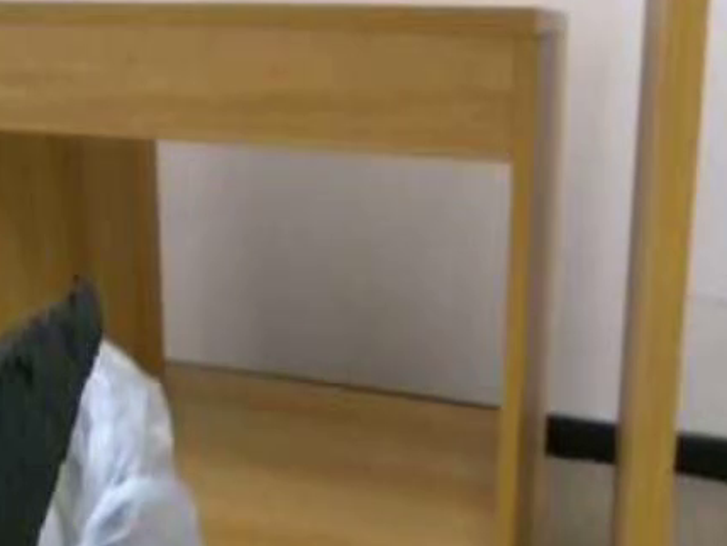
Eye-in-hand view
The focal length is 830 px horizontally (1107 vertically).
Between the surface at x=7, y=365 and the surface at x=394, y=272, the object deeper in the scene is the surface at x=394, y=272.
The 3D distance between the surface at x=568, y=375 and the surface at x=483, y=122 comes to 0.591 m.
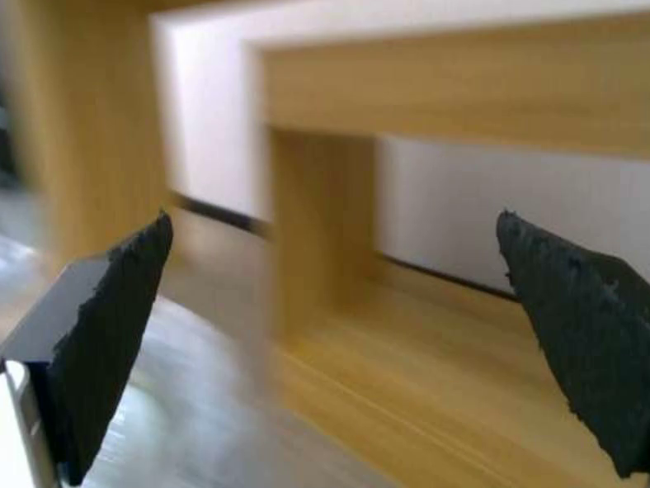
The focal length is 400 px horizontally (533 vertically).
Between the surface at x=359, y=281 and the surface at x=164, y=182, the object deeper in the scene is the surface at x=164, y=182.
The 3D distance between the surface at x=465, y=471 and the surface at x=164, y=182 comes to 0.913 m.
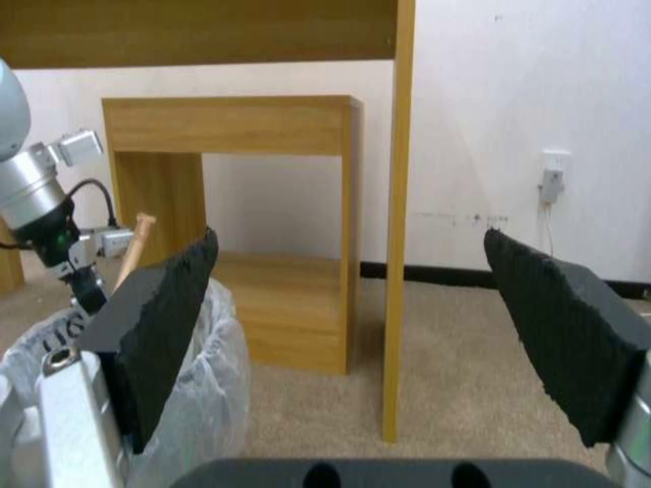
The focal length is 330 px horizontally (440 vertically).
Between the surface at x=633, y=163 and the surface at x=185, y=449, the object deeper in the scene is the surface at x=633, y=163.
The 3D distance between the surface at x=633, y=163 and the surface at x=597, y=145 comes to 0.112 m.
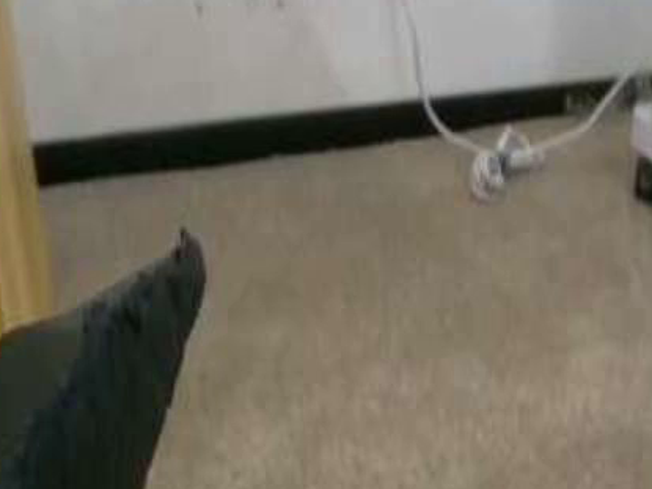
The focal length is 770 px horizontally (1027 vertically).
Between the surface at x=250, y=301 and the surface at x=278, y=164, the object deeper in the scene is the surface at x=278, y=164.
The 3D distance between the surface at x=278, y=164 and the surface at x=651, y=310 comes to 0.570 m.
